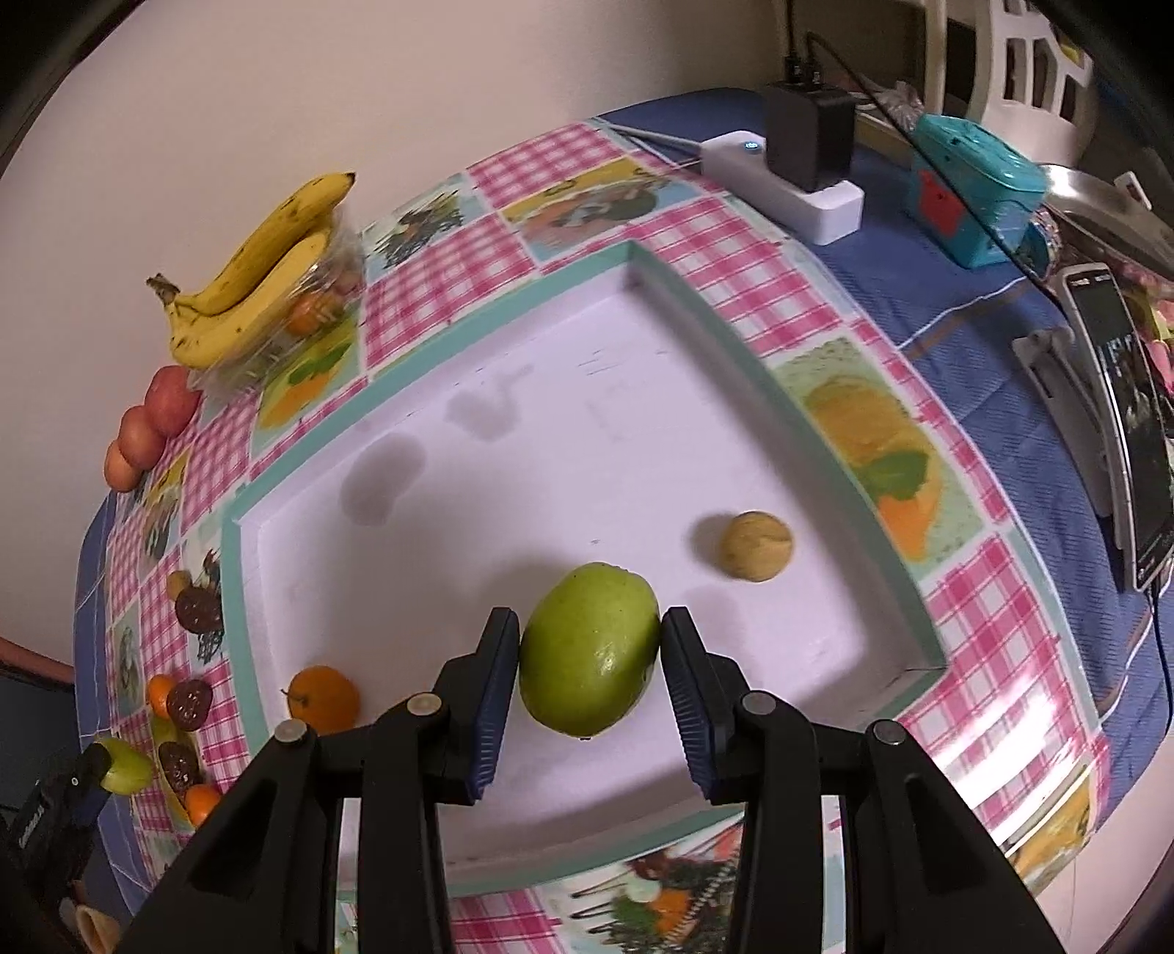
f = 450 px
Shifting my gaze from the white charger block near (x=786, y=191) to the larger green fruit near (x=589, y=650) in this shot, do my eyes move left or right?

left

From the camera's view, can you rule out the larger green fruit near (x=589, y=650) being to the right of the white charger block near (x=786, y=191)?

yes

